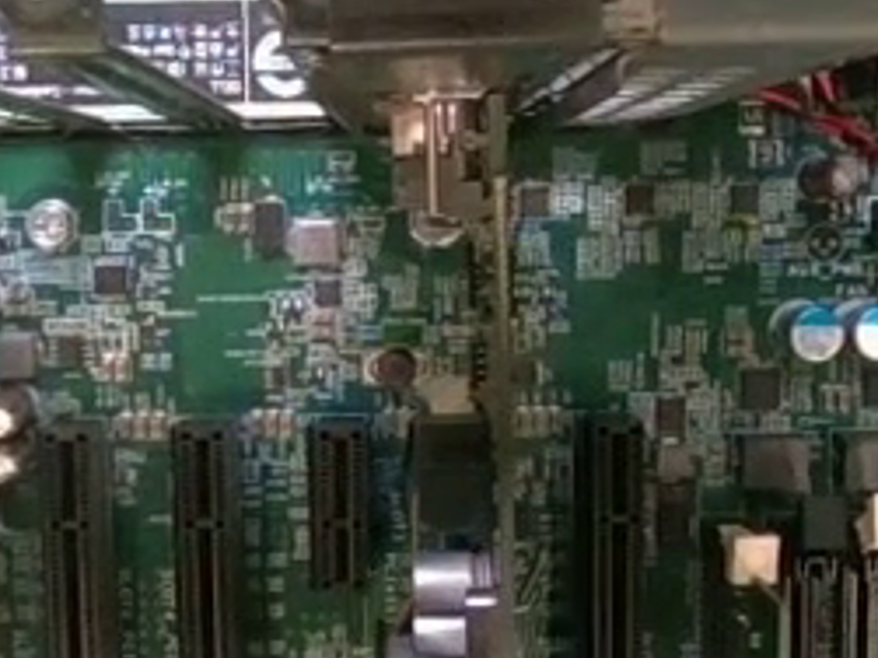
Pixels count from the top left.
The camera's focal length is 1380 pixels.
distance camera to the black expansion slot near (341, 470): 208 mm
